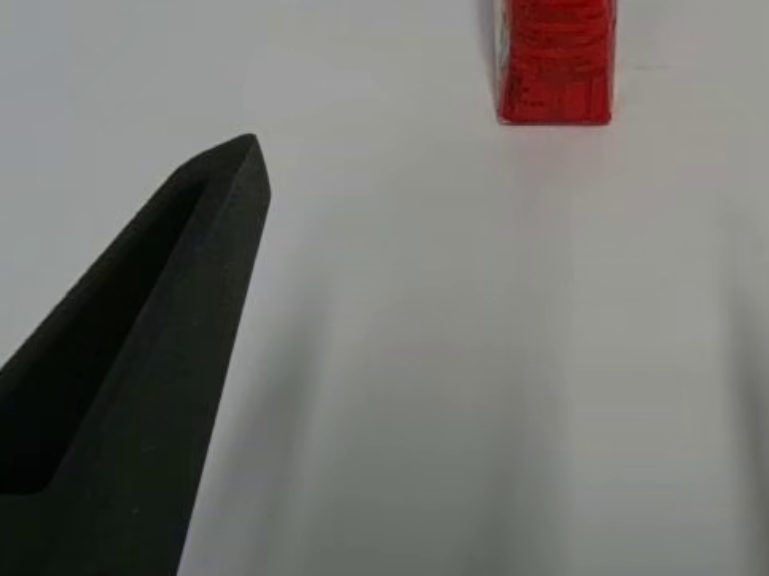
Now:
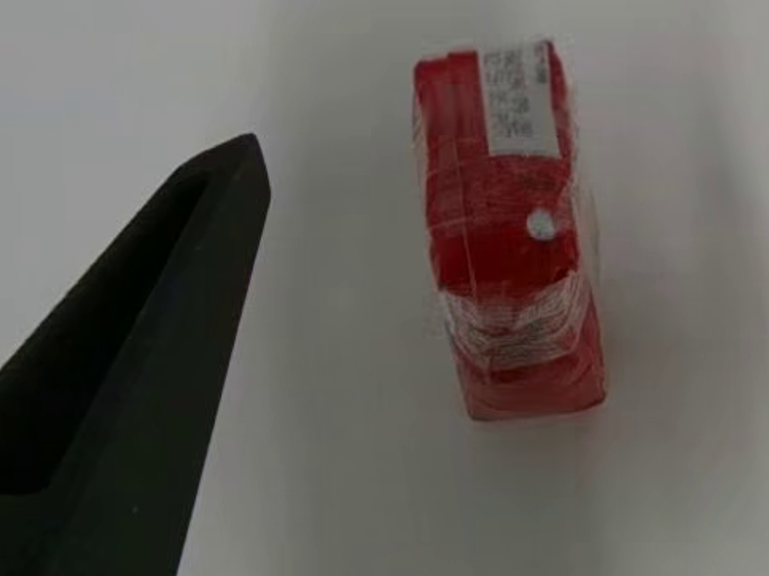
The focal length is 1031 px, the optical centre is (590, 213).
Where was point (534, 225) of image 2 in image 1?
out of view
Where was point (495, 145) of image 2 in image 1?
out of view
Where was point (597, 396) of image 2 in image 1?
[607, 103]
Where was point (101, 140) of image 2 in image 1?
out of view
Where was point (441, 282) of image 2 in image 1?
out of view
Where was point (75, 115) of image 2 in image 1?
out of view
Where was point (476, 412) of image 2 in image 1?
[510, 94]
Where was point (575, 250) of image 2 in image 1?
out of view
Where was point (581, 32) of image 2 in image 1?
out of view
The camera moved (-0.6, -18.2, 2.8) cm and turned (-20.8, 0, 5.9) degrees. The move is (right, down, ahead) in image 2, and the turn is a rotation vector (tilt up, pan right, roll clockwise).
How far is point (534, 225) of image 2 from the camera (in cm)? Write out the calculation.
Same point in image 1: out of view, so can't triangulate
Depth ≈ 17.4 cm
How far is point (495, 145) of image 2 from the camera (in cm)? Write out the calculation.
Same point in image 1: out of view, so can't triangulate
Depth ≈ 18.0 cm
